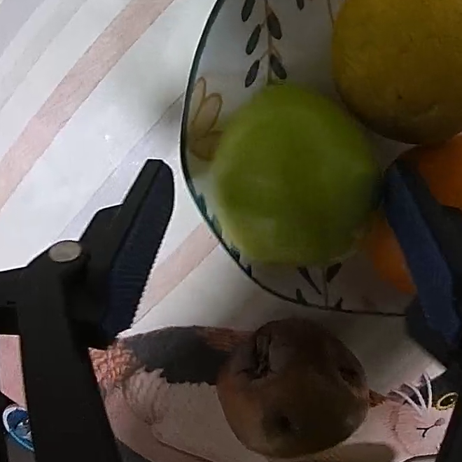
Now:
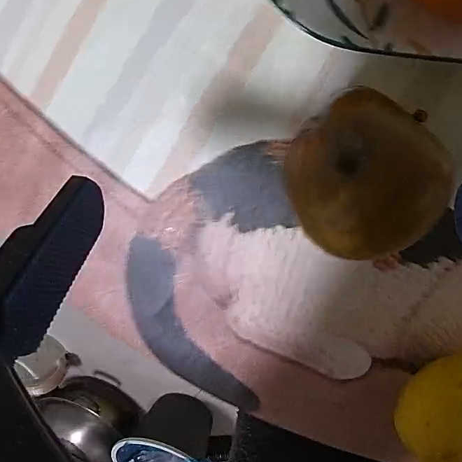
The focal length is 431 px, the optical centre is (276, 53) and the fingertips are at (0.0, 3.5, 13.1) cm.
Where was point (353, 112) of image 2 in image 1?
[294, 378]
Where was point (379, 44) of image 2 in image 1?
[331, 300]
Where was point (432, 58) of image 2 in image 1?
[378, 313]
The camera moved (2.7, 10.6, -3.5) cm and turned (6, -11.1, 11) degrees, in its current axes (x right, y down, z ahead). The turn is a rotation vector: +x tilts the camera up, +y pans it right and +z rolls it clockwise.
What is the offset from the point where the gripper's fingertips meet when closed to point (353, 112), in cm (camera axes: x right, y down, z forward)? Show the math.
Same point in image 1: (294, 378)
Lens distortion: too large to triangulate
Depth by eye: about 13.7 cm
Right of the camera = (x - centre x) * depth / focal length = (353 - 276) * 13.7 / 431 = 2.4 cm
Down from the camera = (y - centre y) * depth / focal length = (112 - 53) * 13.7 / 431 = 1.9 cm
From the fingertips = (right, down, depth) - fingertips = (2.4, 1.9, 13.7) - (0.0, 3.5, 13.1) = (2.4, -1.6, 0.6) cm
Between the fingers? maybe
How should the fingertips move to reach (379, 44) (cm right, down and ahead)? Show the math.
Same point in image 1: (331, 300)
Lens distortion: too large to triangulate
Depth by eye: about 16.4 cm
Right of the camera = (x - centre x) * depth / focal length = (379 - 276) * 16.4 / 431 = 3.9 cm
Down from the camera = (y - centre y) * depth / focal length = (44 - 53) * 16.4 / 431 = -0.3 cm
From the fingertips = (right, down, depth) - fingertips = (3.9, -0.3, 16.4) - (0.0, 3.5, 13.1) = (3.9, -3.8, 3.3) cm
Between the fingers? no
